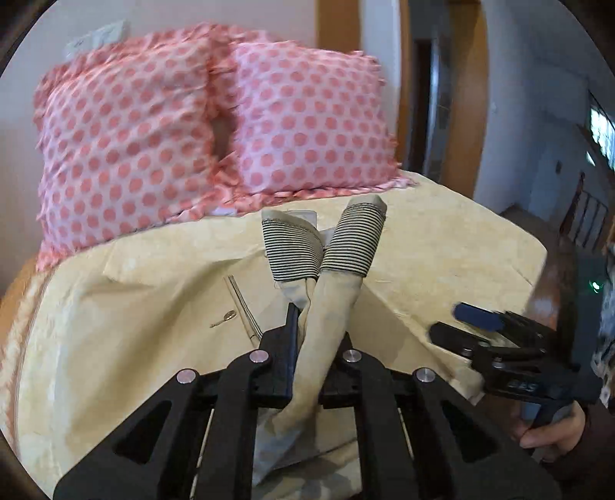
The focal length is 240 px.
Operator: What is the depth value of the spot at (256,244)?
A: 4.7 in
B: 7.9 in
C: 13.2 in
Robot: C
Operator: Using depth, how far is the spot at (454,128) from the spot at (256,244)?
A: 35.5 in
B: 72.3 in
C: 147.1 in
D: 299.7 in
Robot: B
Operator: Of the two, the spot at (132,358) and the spot at (333,429), which is closest to the camera?
A: the spot at (132,358)
B: the spot at (333,429)
Robot: B
Operator: 30 in — is the spot at (454,128) closer than that to the camera?
A: Yes
B: No
Robot: B
